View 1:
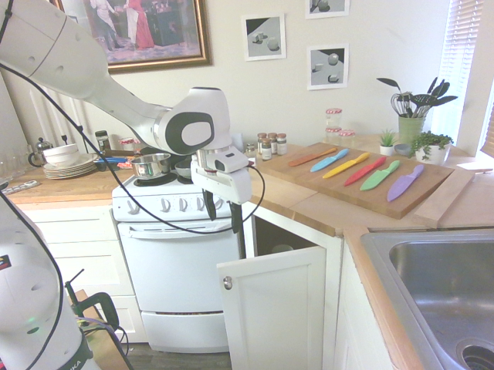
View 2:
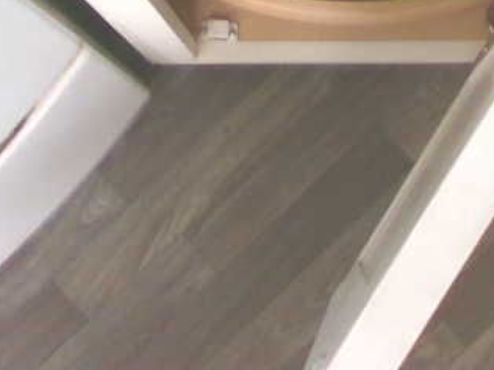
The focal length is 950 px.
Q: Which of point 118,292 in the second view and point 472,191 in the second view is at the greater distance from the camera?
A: Point 118,292 in the second view is further.
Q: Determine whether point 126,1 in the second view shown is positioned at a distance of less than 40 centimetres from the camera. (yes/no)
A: No
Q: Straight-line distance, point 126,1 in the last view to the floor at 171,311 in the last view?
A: approx 43.6 centimetres
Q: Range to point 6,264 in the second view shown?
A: Around 112.8 centimetres.
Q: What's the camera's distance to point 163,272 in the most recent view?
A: Depth: 111.0 centimetres.
